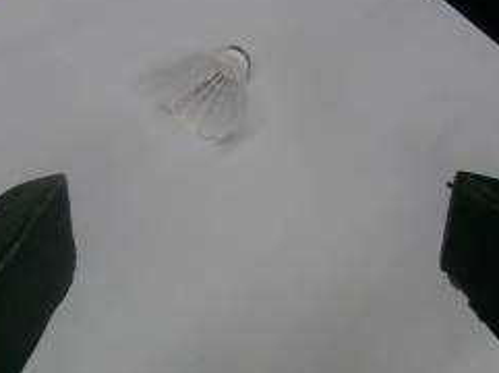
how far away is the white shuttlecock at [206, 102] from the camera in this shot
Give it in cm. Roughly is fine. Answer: 34 centimetres
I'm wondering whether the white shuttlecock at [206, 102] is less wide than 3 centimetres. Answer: No
